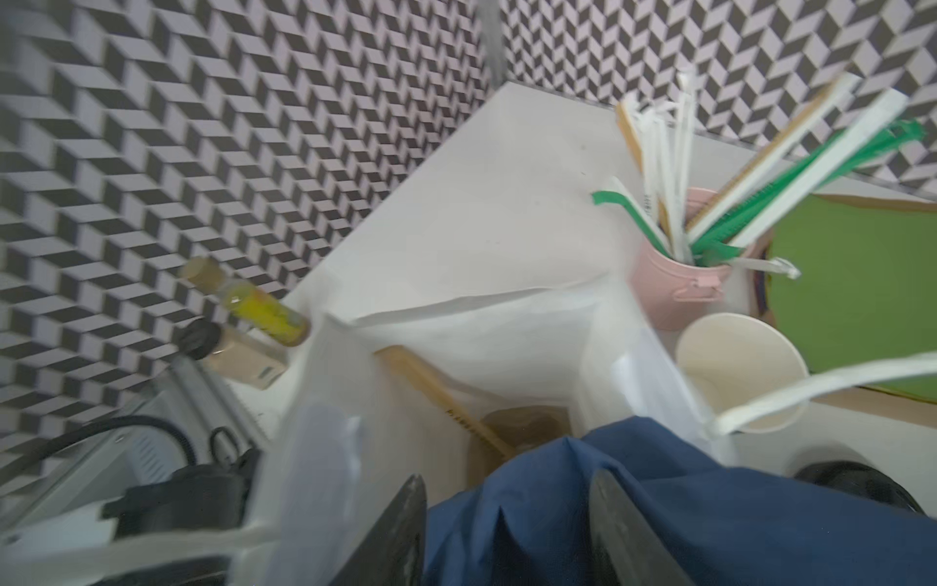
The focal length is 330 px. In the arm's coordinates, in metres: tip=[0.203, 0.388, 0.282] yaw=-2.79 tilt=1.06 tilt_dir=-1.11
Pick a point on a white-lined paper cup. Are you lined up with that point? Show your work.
White-lined paper cup: at (740, 370)
Going straight down, the gripper lands at: (542, 522)
Error right in the image ≈ 0.182 m
Error up in the image ≈ 0.104 m
Image right, in the arm's axes = (cos(yaw), sin(yaw)) = (cos(-2.79), sin(-2.79)) = (-0.939, -0.344)
Image up, in the arm's axes = (-sin(yaw), cos(yaw)) = (0.344, -0.939)
Move = error right × image right + error up × image up = 0.182 × (-0.939, -0.344) + 0.104 × (0.344, -0.939) = (-0.135, -0.160) m
New position = tip + move = (0.203, 0.388) + (-0.135, -0.160) = (0.068, 0.228) m
Distance to move = √((-0.135)² + (-0.160)²) = 0.209 m
Lined up (within 0.02 m)? 0.209 ≥ 0.02, so no
